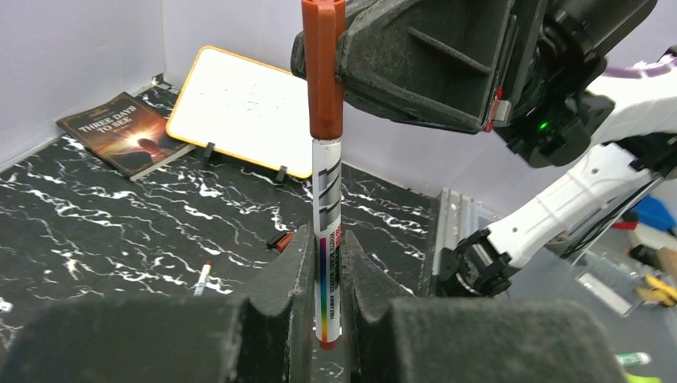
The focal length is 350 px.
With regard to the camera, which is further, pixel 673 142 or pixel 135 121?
pixel 135 121

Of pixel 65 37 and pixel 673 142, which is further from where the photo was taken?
pixel 65 37

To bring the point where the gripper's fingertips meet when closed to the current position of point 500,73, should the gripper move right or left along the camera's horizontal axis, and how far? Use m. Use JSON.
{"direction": "right", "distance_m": 0.074}

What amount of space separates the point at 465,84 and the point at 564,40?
0.115 meters

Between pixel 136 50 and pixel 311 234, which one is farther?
pixel 136 50

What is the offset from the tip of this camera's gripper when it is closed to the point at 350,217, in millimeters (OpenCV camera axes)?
(37, 25, 524)

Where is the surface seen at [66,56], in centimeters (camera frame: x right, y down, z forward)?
(-47.2, -24.6, 60.6)

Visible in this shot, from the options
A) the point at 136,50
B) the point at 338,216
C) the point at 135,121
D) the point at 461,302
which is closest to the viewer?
the point at 461,302

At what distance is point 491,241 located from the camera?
1.636 ft

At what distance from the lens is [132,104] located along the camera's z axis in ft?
2.336

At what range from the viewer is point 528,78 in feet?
0.650

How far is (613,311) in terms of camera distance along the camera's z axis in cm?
67.5

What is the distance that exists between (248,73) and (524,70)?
64.3 centimetres

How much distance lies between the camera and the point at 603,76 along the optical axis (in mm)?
295

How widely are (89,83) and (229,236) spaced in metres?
0.435

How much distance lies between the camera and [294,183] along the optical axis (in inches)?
27.63

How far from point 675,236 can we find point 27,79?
10.924ft

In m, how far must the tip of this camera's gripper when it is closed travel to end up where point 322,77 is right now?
0.071

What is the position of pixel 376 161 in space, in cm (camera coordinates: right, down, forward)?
(10.3, -7.7, 80.5)

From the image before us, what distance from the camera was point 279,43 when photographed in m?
0.721

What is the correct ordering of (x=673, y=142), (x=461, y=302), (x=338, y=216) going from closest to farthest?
(x=461, y=302) → (x=338, y=216) → (x=673, y=142)

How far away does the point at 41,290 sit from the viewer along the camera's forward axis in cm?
43.5

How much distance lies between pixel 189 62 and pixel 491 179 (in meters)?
0.757

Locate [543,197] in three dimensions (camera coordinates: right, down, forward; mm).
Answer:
(287, 4, 466)

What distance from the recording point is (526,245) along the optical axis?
46.8cm

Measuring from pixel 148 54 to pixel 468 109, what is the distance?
0.851 meters

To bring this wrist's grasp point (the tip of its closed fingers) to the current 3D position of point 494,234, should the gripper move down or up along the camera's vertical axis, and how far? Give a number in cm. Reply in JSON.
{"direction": "down", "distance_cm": 4.0}
